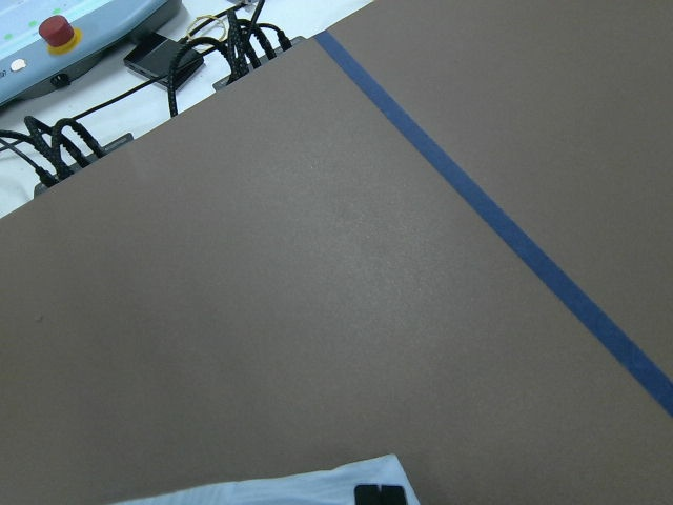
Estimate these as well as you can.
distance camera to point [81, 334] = 24 centimetres
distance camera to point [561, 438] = 18 centimetres
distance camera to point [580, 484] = 18 centimetres
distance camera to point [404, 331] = 21 centimetres
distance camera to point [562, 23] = 28 centimetres
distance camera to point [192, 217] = 26 centimetres
